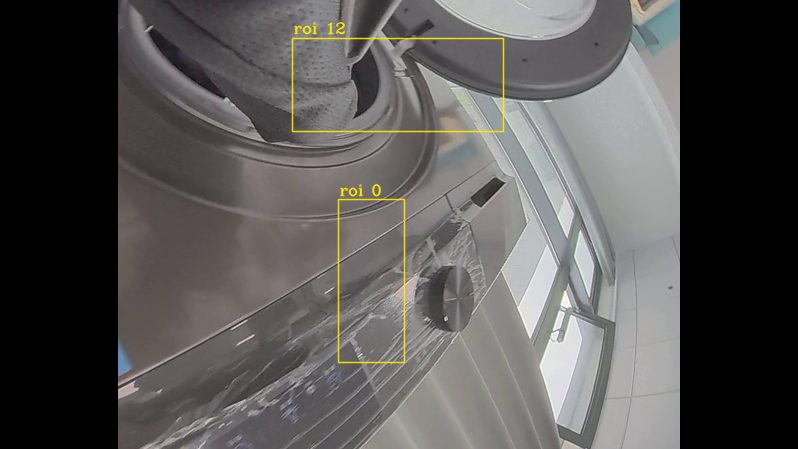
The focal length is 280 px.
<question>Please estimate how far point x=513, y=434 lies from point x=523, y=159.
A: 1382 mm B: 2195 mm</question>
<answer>B: 2195 mm</answer>
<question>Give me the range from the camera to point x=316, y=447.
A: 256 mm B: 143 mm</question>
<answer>B: 143 mm</answer>
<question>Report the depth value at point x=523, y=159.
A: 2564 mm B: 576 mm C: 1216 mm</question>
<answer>A: 2564 mm</answer>
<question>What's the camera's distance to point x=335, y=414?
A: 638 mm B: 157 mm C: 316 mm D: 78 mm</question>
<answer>B: 157 mm</answer>
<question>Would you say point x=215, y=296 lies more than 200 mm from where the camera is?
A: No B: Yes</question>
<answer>A: No</answer>
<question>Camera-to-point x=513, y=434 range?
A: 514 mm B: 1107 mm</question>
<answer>B: 1107 mm</answer>
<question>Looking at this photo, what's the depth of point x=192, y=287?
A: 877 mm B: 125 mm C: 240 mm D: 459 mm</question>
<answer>B: 125 mm</answer>
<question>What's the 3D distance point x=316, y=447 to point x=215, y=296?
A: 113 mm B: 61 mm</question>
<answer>A: 113 mm</answer>
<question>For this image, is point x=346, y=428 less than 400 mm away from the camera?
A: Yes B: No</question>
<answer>A: Yes</answer>
